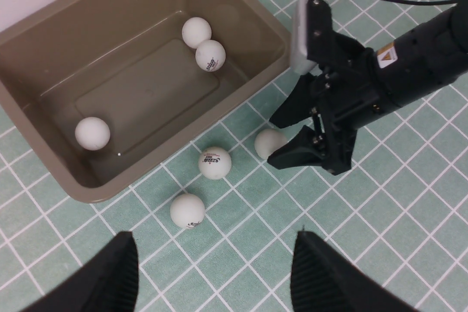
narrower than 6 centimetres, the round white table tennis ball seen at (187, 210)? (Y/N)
Y.

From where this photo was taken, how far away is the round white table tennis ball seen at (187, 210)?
Approximately 43.1 centimetres.

